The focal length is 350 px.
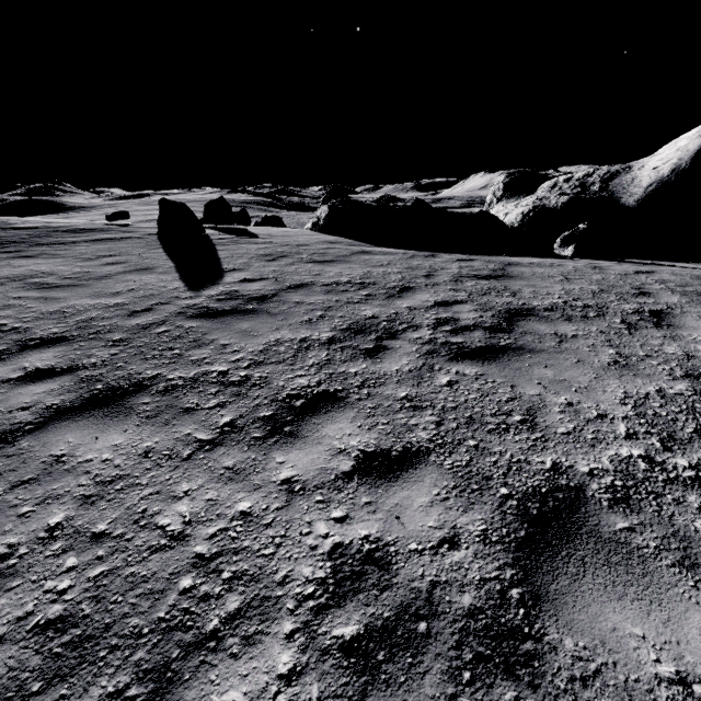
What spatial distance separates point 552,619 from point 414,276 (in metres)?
6.87

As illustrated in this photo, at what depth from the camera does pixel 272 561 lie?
2.08 metres

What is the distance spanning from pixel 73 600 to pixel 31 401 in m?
2.61

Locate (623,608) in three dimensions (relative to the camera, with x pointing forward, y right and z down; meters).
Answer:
(1.83, 1.43, 1.35)

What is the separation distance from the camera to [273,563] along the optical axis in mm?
2064

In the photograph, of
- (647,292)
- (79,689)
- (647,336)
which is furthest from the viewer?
(647,292)

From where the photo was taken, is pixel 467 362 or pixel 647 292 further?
pixel 647 292

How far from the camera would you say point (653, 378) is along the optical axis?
389 cm

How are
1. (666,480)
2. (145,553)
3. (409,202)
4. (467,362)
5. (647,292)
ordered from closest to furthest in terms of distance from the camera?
(145,553) < (666,480) < (467,362) < (647,292) < (409,202)

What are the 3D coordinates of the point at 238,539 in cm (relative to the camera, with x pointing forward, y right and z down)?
(220, -71, 119)

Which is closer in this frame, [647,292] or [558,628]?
[558,628]

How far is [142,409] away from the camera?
3463mm

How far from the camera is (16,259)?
933 centimetres

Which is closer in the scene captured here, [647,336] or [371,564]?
[371,564]

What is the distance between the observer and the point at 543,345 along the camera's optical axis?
4.66m

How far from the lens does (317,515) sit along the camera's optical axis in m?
2.36

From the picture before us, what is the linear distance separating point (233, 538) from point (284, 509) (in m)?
0.35

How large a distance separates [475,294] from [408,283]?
141cm

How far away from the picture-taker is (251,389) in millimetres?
3768

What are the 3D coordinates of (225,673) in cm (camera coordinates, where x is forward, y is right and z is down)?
(161, -58, 148)

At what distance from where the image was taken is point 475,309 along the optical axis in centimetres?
595

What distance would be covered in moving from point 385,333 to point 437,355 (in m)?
0.93

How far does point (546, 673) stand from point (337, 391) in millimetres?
2568
